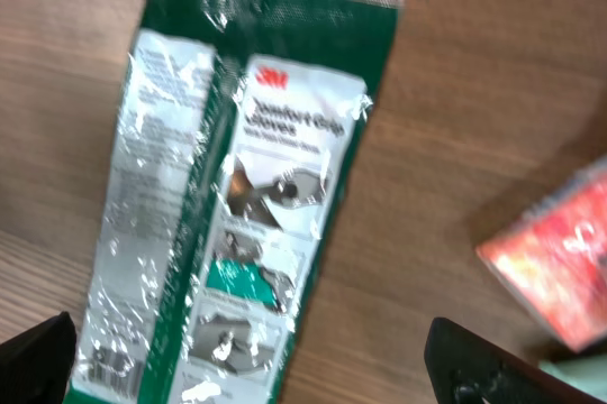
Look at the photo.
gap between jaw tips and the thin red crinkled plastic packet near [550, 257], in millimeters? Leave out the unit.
145
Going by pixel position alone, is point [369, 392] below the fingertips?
yes
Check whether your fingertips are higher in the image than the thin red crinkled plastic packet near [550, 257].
no
